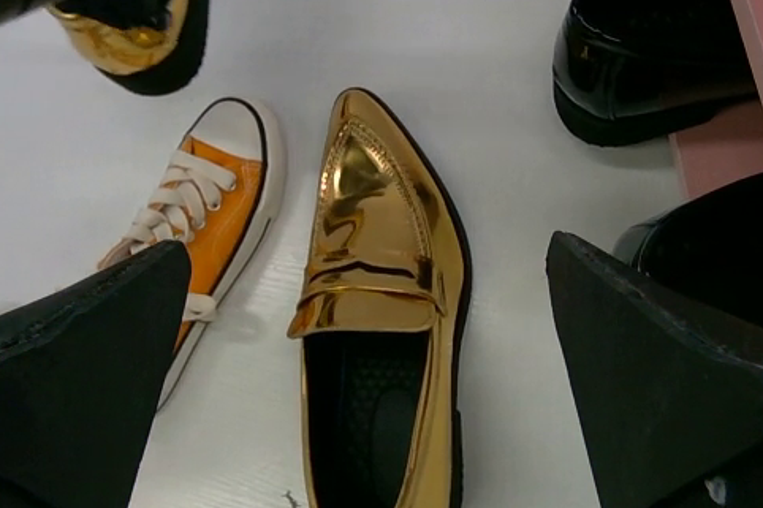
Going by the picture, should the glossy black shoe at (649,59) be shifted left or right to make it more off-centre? Right
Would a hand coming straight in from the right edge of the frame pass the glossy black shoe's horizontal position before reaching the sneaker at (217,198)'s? Yes
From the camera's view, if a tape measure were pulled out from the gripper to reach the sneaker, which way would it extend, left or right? Left
